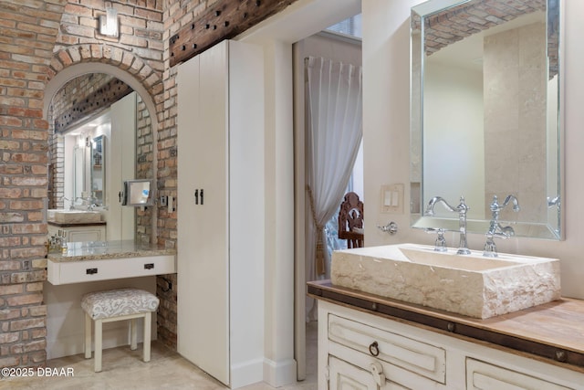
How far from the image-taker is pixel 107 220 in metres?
3.77

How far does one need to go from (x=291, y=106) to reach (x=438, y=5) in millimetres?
1291

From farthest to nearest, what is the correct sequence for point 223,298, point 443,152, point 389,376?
point 223,298 → point 443,152 → point 389,376

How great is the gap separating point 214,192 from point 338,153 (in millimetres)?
1564

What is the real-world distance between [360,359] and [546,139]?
96cm

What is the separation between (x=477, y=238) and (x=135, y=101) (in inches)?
117

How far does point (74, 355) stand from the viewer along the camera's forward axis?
352cm

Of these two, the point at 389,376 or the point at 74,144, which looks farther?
the point at 74,144

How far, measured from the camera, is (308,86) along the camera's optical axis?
13.3 ft

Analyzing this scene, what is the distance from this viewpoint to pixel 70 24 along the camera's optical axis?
3.45 meters

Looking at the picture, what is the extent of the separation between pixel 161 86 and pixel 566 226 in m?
3.16

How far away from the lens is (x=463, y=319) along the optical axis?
1.28 m

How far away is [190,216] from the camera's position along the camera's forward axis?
335cm

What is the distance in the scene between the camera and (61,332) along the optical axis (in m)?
3.51

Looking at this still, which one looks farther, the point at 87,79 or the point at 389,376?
the point at 87,79

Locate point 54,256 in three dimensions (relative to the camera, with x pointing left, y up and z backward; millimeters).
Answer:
(1570, -404, -3156)

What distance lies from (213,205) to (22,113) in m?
1.41

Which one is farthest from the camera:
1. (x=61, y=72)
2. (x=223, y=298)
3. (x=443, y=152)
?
(x=61, y=72)

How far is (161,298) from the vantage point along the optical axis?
386cm

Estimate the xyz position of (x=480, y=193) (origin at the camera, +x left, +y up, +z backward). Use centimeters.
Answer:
(-70, 1, -179)

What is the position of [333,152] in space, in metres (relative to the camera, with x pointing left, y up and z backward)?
(-0.37, 0.37, -4.26)

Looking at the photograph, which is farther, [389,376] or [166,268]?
[166,268]

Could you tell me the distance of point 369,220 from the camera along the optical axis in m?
2.21
